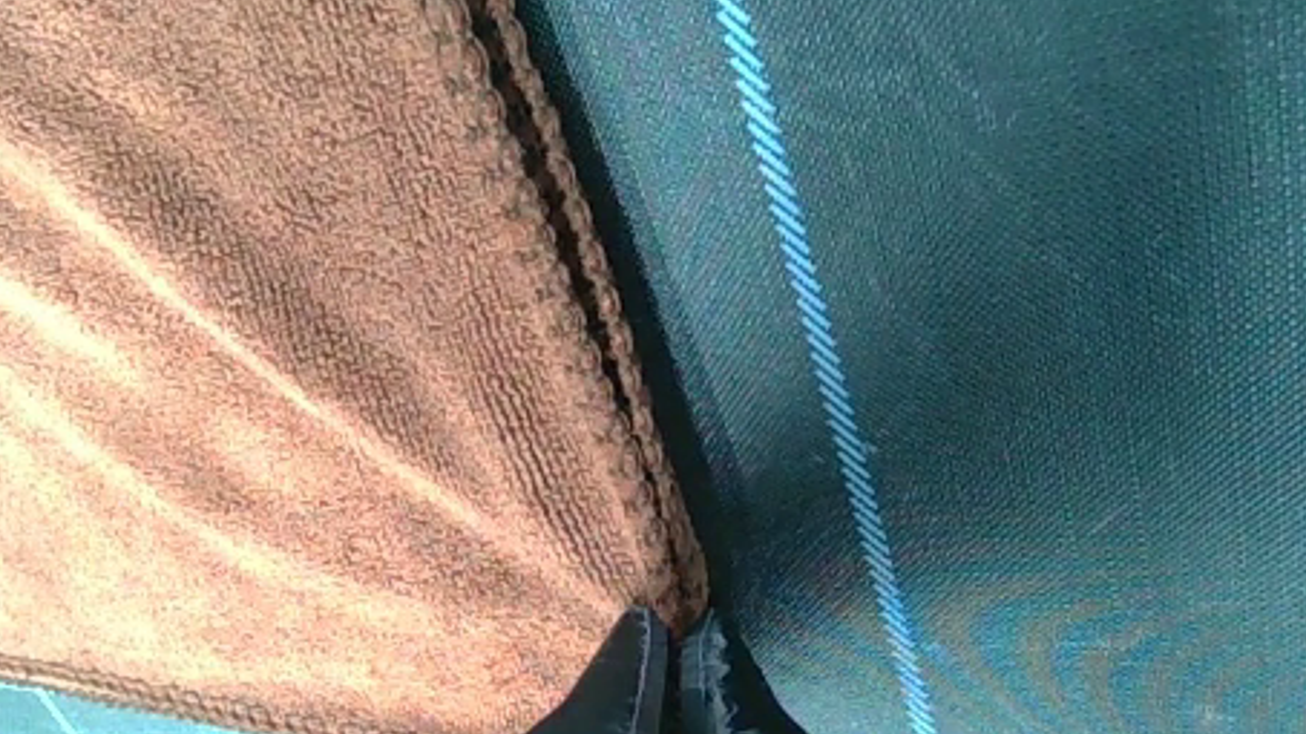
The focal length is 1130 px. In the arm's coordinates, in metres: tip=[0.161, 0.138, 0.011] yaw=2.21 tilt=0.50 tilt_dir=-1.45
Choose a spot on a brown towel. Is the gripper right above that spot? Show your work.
Brown towel: at (211, 390)
Where the gripper would land: (683, 632)
Error right in the image ≈ -0.069 m
Error up in the image ≈ 0.024 m
Image right, in the arm's axes = (cos(yaw), sin(yaw)) = (cos(2.21), sin(2.21)) = (-0.597, 0.803)
Image up, in the arm's axes = (-sin(yaw), cos(yaw)) = (-0.803, -0.597)
Move = error right × image right + error up × image up = -0.069 × (-0.597, 0.803) + 0.024 × (-0.803, -0.597) = (0.022, -0.070) m
Goal = tip + move = (0.161, 0.138) + (0.022, -0.070) = (0.183, 0.068) m
Length of the move = √(0.022² + (-0.070)²) = 0.073 m
Lined up (within 0.02 m)? 0.073 ≥ 0.02, so no
